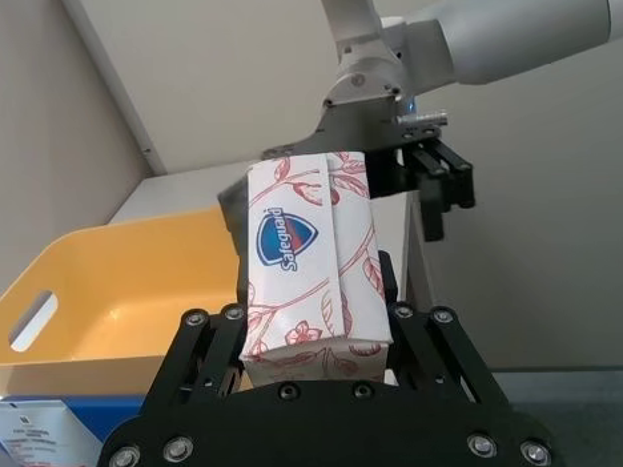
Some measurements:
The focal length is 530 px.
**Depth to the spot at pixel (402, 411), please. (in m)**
Looks like 0.116 metres.

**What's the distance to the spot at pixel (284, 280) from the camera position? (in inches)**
The spot at pixel (284, 280) sits about 5.8 inches away.

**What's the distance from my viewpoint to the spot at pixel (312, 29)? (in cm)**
Roughly 81.3 centimetres from the viewpoint.

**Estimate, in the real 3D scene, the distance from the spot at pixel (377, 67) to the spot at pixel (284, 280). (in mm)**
It's about 220 millimetres.

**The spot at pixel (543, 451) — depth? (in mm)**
The depth is 108 millimetres.

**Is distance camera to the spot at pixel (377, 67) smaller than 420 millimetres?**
Yes.

